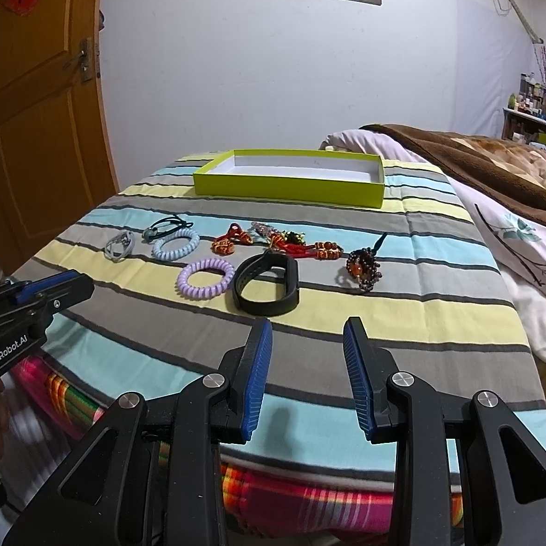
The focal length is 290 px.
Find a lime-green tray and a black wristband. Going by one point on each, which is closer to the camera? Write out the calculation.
Lime-green tray: at (336, 182), depth ≈ 36.0 cm
Black wristband: at (254, 266), depth ≈ 24.6 cm
Compare the depths: 24.6 < 36.0
Closer to the camera: black wristband
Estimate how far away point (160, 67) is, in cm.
102.9
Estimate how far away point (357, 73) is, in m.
1.345
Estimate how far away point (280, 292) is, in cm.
23.7
